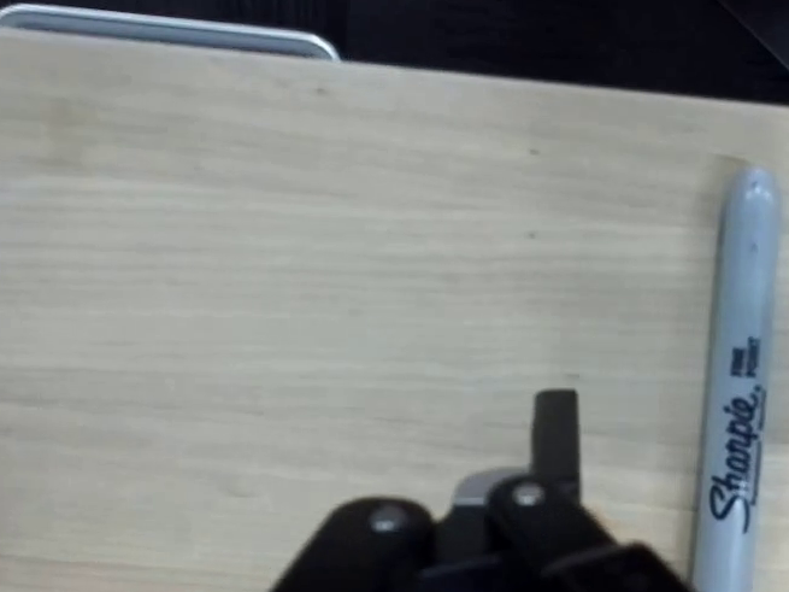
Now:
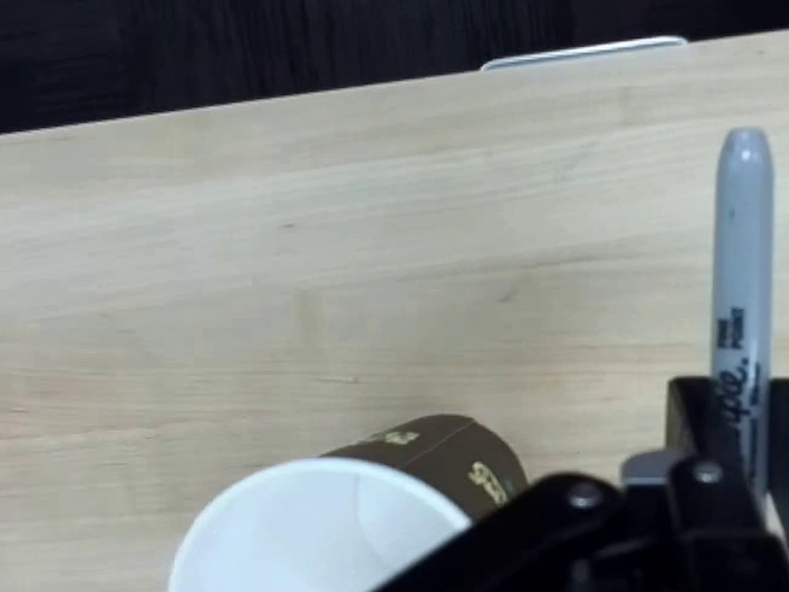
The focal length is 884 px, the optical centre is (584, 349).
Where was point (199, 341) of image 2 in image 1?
out of view
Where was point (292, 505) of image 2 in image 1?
out of view
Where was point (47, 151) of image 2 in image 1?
out of view
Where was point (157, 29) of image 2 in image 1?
out of view
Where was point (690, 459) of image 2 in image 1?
on the gripper
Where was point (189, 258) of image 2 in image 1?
out of view
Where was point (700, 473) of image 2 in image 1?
on the gripper
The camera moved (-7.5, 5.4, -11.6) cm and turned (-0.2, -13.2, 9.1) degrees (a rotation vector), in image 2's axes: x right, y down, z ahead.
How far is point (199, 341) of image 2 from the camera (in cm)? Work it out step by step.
In image 1: out of view, so can't triangulate
Estimated depth ≈ 32.0 cm
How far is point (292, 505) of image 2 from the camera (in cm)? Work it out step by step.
In image 1: out of view, so can't triangulate
Estimated depth ≈ 20.9 cm
